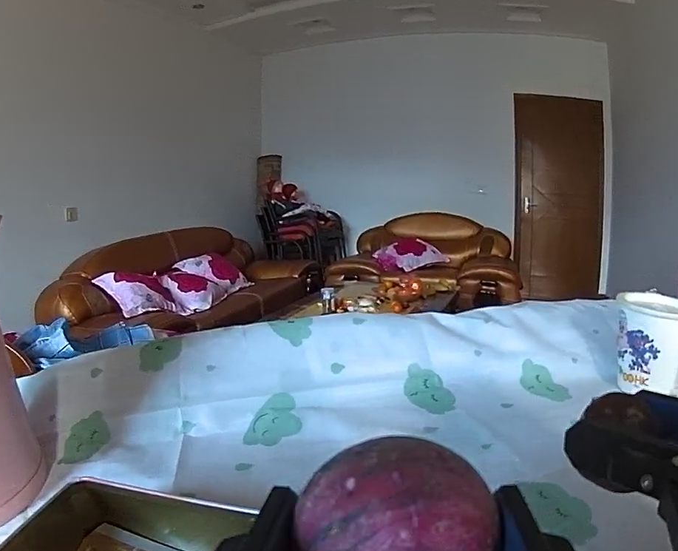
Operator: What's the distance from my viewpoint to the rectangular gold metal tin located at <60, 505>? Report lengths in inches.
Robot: 7.8
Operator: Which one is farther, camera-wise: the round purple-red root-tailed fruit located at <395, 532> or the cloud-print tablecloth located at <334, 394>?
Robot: cloud-print tablecloth
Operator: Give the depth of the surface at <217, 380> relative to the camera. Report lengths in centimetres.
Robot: 39.7
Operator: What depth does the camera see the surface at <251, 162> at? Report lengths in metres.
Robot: 4.586
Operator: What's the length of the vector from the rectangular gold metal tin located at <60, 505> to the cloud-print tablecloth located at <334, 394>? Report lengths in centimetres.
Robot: 25.8
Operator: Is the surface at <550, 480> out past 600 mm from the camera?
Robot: no
